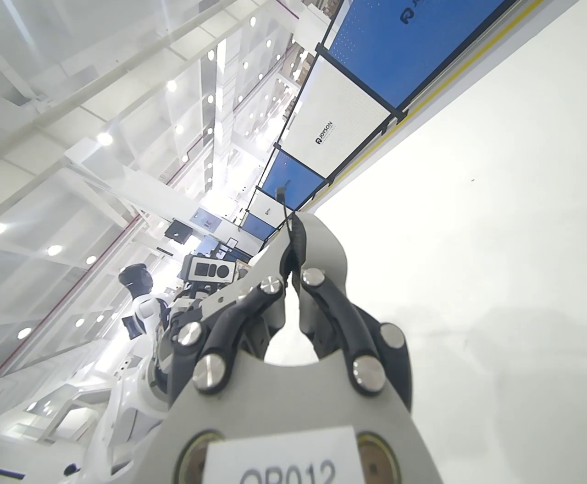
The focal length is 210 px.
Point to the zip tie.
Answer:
[285, 212]

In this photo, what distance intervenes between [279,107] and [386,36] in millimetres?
4663

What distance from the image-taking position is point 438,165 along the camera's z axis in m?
0.302

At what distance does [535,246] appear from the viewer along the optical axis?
0.509 feet

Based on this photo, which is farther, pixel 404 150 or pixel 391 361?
pixel 404 150

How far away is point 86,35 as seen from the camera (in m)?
2.479

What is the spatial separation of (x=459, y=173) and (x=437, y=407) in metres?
0.249

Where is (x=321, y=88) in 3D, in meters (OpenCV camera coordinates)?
(0.121, -1.392, 2.059)

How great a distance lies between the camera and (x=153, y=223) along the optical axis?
4.244m

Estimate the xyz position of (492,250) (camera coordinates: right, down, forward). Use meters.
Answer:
(0.161, 0.022, 0.180)

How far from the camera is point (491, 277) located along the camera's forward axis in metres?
0.170

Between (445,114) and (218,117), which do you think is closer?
(445,114)

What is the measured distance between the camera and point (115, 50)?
281.9cm

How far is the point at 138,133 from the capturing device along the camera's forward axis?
3464 millimetres

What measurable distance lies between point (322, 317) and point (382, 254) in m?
0.250

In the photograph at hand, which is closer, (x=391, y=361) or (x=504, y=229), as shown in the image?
(x=391, y=361)

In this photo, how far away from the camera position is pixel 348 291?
333mm

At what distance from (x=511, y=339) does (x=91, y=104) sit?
13.856 feet
